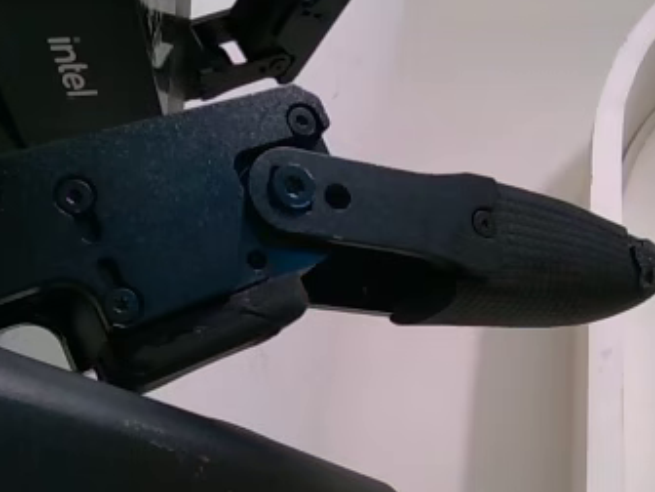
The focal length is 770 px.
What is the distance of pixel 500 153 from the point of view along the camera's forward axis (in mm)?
1100

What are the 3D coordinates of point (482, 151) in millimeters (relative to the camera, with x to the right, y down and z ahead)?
(223, -135, 1107)

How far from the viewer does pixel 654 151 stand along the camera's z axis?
1.033 meters

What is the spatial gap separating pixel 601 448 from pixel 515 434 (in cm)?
18.8

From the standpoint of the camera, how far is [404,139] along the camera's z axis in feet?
3.735

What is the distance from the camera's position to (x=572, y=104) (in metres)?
1.111

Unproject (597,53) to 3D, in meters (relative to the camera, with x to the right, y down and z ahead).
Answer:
(0.400, -0.283, 1.139)

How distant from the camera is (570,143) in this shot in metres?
1.082

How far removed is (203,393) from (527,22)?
2.970 feet

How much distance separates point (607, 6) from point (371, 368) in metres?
0.684

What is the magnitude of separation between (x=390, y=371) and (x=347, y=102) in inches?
12.68

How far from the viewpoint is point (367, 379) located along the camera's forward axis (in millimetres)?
921

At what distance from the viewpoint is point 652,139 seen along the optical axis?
41.00 inches

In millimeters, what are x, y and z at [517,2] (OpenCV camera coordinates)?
(300, -382, 1224)

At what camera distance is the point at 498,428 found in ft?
2.799

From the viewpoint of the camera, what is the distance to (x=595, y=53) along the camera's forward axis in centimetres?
114.0
